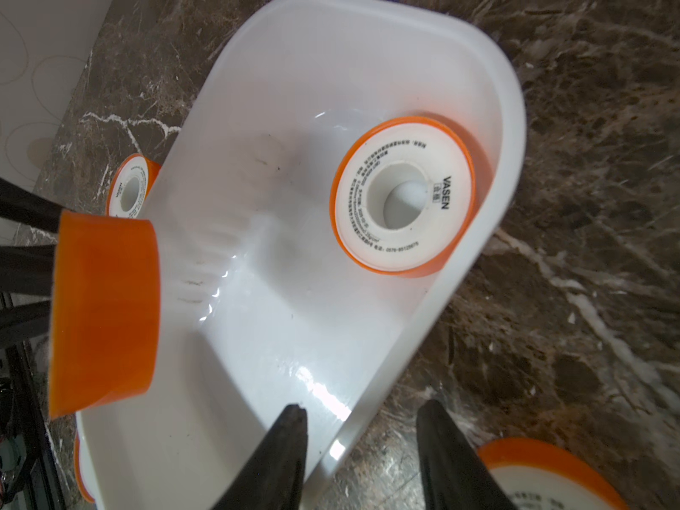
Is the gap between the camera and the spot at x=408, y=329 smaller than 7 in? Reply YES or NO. YES.
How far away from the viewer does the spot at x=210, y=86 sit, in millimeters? Looking through the camera, the spot at x=210, y=86 is about 159 mm away.
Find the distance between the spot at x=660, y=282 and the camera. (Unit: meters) The estimated depth of the spot at x=660, y=282 from the camera is 0.100 m.
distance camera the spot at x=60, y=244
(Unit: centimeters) The depth of the spot at x=60, y=244 is 10.0 cm.
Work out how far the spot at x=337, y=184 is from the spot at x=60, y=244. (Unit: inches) The Euclidean distance from the spot at x=337, y=184 to the spot at x=60, y=244 measures 4.3 in.
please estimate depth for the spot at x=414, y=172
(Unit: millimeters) From the viewpoint of this photo, the spot at x=414, y=172 is 136 mm away.
